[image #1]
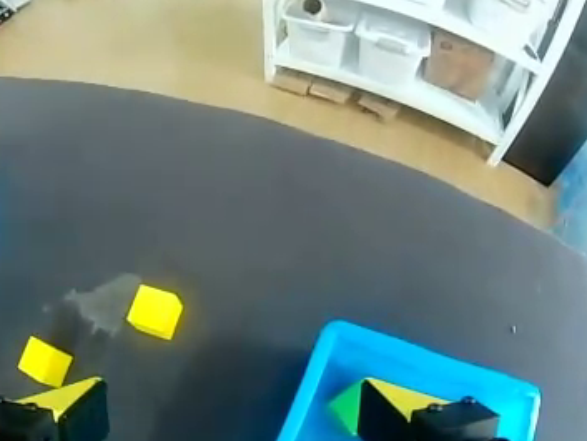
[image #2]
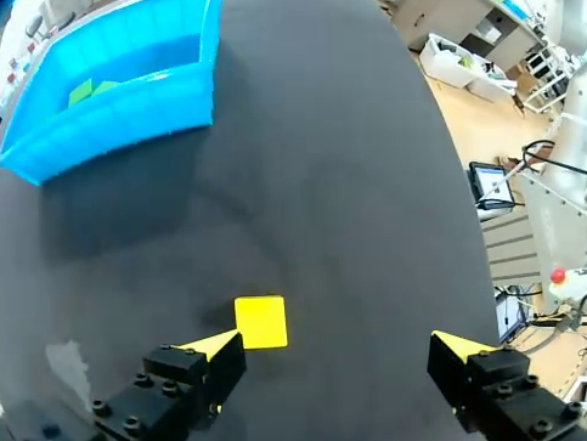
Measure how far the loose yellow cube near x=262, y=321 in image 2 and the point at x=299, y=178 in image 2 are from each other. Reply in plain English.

Somewhere around 11.3 centimetres.

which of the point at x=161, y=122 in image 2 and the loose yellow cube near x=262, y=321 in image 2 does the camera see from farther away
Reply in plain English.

Looks like the point at x=161, y=122 in image 2.

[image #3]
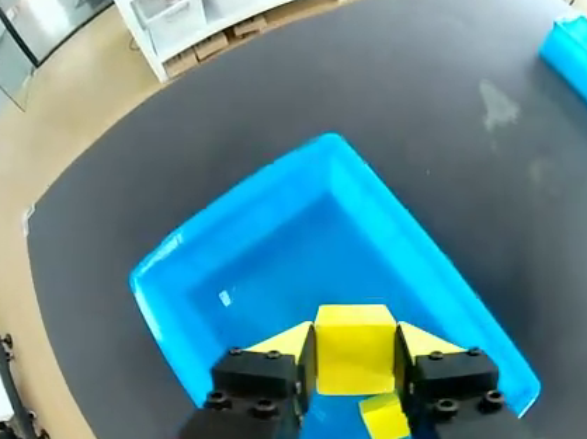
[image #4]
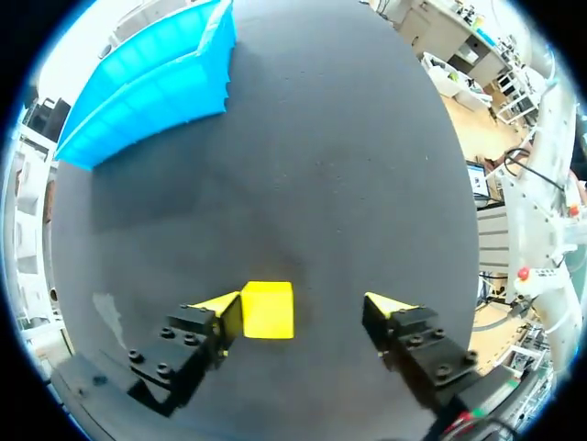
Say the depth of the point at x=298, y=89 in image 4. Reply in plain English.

Estimated at 14.9 centimetres.

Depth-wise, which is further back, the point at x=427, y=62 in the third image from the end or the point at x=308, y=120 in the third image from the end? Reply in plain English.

The point at x=427, y=62 in the third image from the end lies farther out.

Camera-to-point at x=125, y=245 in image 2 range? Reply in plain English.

Close to 17.1 centimetres.

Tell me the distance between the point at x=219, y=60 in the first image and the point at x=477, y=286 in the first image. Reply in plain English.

~172.3 centimetres

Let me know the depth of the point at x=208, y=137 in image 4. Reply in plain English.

Roughly 14.0 centimetres.

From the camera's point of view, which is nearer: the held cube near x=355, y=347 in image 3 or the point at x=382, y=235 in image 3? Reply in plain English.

The held cube near x=355, y=347 in image 3 is nearer.

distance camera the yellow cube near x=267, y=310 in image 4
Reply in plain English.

I'd say 10.3 centimetres.

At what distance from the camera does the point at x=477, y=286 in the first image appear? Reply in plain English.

The point at x=477, y=286 in the first image sits about 29.5 centimetres away.

